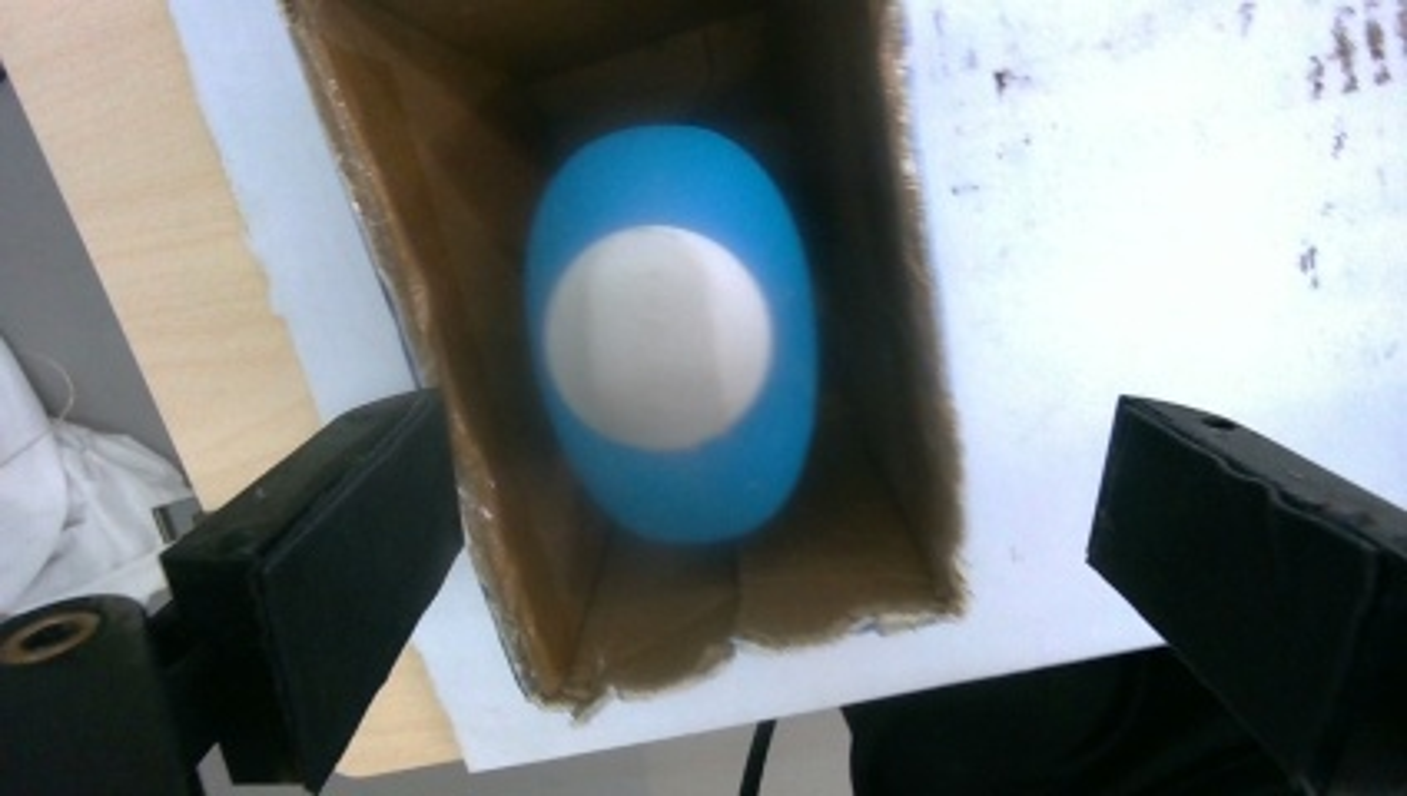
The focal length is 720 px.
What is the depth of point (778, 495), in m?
0.147
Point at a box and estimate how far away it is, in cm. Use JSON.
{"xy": [466, 91], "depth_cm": 19.0}
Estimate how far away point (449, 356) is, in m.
0.142
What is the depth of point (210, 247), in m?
0.312
